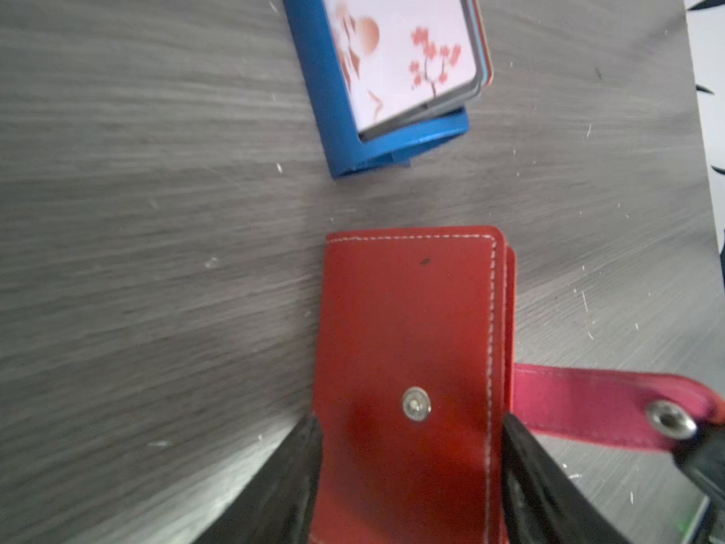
- How far does the TCP still need to travel forward to reach the level of the blue rack at <322, 85>?
- Around 8 cm.
- what's the in-plane offset to the red card holder at <407, 306> from the tool tip's line
- Right by 0 cm, up by 3 cm.
- Where is the blue rack at <322, 85> left-right relative to the gripper fingers, and how far?
- Left by 3 cm.
- how much up/down does the arm need to go, in the gripper's own frame, to face the blue rack at <322, 85> straight on
- Up by 9 cm.
- What's the camera depth reading for the red card holder at <407, 306>?
- Around 10 cm.
